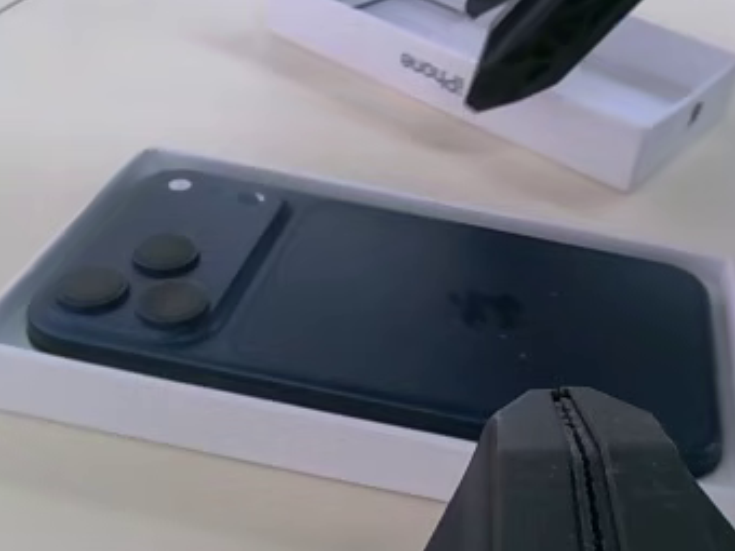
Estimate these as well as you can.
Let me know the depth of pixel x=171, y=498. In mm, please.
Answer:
189 mm
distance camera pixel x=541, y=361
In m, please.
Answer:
0.184 m
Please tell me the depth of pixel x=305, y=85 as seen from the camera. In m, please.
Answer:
0.349 m
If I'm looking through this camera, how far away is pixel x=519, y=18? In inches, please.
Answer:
10.5 in
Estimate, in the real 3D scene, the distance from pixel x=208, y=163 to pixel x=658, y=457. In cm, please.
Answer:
18.9 cm
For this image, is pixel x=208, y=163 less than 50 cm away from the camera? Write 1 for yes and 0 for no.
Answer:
1
